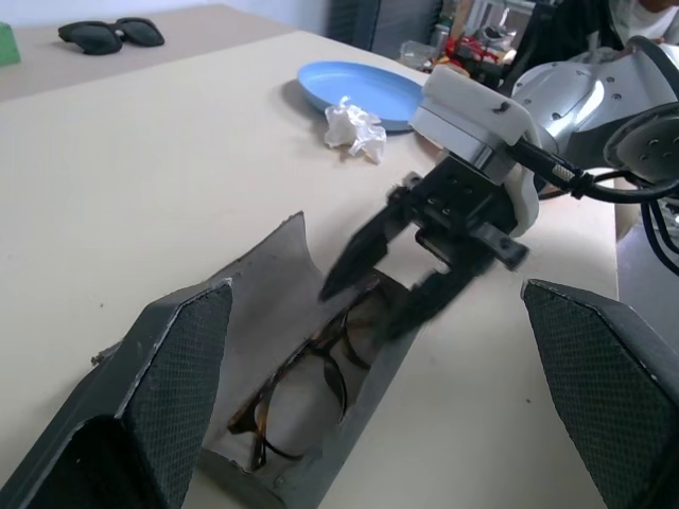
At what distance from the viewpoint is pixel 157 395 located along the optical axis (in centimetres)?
6.4

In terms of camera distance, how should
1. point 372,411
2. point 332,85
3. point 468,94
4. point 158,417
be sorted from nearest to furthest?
point 158,417 → point 468,94 → point 372,411 → point 332,85

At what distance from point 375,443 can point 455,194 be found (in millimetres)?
136

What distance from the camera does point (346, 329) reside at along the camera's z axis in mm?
261

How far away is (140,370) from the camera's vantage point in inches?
2.39

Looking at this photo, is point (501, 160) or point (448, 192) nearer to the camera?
point (501, 160)

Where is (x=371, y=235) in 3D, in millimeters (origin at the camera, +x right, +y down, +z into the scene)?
(19, -13, 258)

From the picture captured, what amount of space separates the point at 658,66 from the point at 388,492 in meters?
0.264

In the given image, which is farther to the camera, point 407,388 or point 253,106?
point 253,106

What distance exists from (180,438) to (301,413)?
0.157 m

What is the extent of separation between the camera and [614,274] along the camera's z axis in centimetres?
37.1

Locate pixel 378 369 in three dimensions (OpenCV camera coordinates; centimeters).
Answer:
(1.9, 5.7, 21.0)

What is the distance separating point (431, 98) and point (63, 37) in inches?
21.58

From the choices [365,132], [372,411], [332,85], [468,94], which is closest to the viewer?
[468,94]

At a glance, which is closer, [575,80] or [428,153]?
[575,80]

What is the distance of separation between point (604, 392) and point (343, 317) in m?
0.200

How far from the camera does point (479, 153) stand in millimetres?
188

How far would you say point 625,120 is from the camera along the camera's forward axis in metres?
0.226

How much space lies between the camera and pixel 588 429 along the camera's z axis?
0.075 m

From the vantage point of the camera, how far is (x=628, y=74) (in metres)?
0.234

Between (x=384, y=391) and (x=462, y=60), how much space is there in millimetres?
1310

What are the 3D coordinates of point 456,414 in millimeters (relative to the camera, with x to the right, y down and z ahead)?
(65, 88, 234)

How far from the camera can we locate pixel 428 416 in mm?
230
